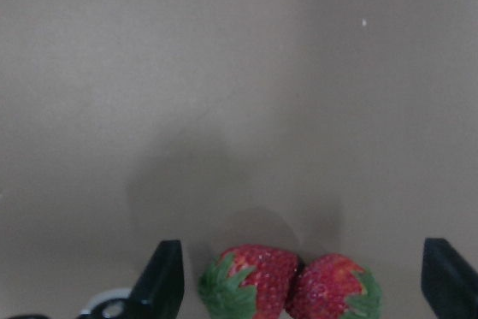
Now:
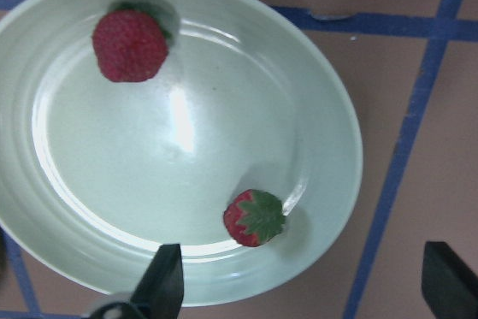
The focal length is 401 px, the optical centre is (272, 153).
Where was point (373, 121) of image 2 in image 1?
out of view
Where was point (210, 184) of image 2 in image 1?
out of view
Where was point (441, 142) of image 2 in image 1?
out of view
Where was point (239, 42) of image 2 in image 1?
out of view
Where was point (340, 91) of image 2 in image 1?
out of view
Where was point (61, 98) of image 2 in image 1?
out of view
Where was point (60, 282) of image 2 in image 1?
out of view
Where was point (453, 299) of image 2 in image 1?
on the gripper
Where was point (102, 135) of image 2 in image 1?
out of view
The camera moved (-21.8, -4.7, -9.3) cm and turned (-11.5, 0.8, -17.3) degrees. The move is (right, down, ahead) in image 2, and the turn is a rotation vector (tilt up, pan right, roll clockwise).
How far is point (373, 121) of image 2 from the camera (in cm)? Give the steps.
Same point in image 1: out of view, so can't triangulate
Depth by eye ≈ 21.2 cm
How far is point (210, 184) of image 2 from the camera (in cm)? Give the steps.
Same point in image 1: out of view, so can't triangulate
Depth by eye ≈ 22.7 cm
